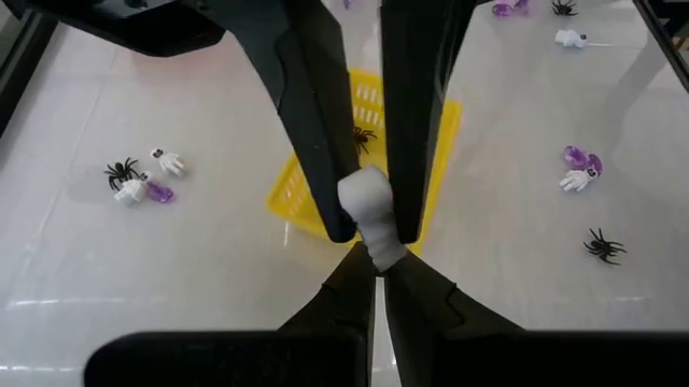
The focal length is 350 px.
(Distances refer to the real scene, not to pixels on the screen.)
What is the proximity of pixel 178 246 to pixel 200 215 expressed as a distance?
3.1 cm

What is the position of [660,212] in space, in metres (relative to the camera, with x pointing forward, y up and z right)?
(0.321, -0.014, 0.292)

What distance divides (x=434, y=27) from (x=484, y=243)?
0.260 metres

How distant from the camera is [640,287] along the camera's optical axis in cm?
28.9

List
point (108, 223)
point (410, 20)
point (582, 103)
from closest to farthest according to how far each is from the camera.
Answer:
point (410, 20) → point (108, 223) → point (582, 103)

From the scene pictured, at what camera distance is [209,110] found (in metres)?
0.348

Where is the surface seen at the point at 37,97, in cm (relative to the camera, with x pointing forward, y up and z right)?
(34.5, 10.0, -31.1)

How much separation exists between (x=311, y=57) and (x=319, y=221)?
21.9cm

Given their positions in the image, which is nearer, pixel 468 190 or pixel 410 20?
pixel 410 20

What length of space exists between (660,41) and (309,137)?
549mm

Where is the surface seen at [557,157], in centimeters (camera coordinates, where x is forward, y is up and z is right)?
(34.2, 3.9, 20.7)

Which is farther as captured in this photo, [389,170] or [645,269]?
[645,269]

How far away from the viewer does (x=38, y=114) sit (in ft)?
1.102

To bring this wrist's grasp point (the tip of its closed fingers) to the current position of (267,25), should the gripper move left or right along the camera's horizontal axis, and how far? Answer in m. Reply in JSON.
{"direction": "left", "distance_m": 0.029}

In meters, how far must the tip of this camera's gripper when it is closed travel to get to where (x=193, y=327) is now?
0.211

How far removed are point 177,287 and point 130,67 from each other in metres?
0.250

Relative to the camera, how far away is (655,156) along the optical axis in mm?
349

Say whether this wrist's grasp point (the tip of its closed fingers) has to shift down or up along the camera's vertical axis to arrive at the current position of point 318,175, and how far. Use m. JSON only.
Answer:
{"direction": "up", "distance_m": 0.024}

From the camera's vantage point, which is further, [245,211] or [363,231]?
[245,211]

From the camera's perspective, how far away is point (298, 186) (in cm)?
28.4

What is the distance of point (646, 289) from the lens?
288 mm

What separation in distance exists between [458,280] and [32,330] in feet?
1.062

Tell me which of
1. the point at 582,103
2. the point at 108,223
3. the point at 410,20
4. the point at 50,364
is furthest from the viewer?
the point at 582,103

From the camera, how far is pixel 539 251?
0.980 ft

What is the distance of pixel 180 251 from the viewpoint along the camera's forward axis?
0.284 m

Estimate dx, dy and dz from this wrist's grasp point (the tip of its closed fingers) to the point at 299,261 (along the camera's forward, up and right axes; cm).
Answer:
(17.5, -3.4, -4.9)

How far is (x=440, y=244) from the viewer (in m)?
0.297
